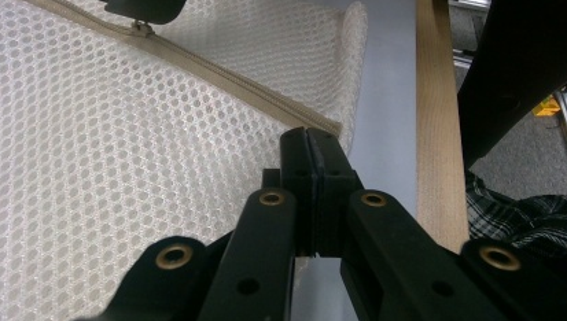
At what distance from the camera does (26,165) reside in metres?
0.103

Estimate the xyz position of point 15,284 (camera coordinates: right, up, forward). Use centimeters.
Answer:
(-7.9, -3.7, 8.8)

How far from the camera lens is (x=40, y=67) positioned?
0.116 m

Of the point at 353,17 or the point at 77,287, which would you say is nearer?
the point at 77,287

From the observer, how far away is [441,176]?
0.471 feet

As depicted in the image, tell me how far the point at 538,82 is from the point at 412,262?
0.311m

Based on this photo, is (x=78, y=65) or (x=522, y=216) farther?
(x=522, y=216)

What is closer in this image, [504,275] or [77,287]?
[504,275]

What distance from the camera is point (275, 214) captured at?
0.067 metres

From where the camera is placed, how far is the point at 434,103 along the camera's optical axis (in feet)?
0.548

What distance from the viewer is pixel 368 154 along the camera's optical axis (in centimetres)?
12.6

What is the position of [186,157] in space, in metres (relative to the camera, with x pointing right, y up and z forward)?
(-0.036, 0.001, 0.110)

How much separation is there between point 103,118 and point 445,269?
11.9cm

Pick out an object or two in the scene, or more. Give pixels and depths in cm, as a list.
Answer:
- plaid sleeve (522,217): 22.3 cm

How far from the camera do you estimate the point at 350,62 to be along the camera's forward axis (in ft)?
0.464

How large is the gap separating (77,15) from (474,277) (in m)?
0.167

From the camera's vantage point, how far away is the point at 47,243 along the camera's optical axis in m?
0.094

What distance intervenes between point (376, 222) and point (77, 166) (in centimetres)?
10.1
